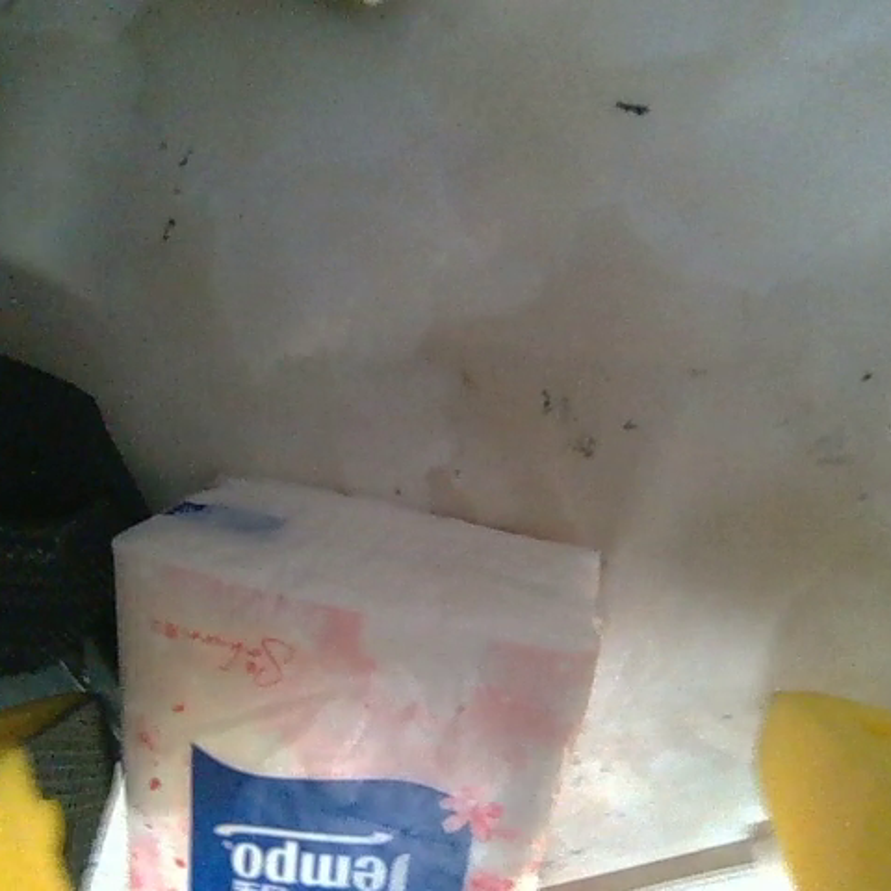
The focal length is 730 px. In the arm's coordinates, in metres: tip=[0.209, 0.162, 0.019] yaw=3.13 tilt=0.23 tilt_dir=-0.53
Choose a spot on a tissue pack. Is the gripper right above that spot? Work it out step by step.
Tissue pack: pixel (359, 687)
Where the gripper would land: (437, 729)
Gap right in the image ≈ -0.005 m
Gap up in the image ≈ 0.017 m
Image right, in the arm's axes = (cos(yaw), sin(yaw)) = (cos(3.13), sin(3.13)) = (-1.000, 0.012)
Image up, in the arm's axes = (-sin(yaw), cos(yaw)) = (-0.012, -1.000)
Move = gap right × image right + gap up × image up = -0.005 × (-1.000, 0.012) + 0.017 × (-0.012, -1.000) = (0.005, -0.017) m
New position = tip + move = (0.209, 0.162) + (0.005, -0.017) = (0.214, 0.145) m
Length of the move = √(0.005² + (-0.017)²) = 0.018 m
Lined up (within 0.02 m)? 0.018 < 0.02, so yes
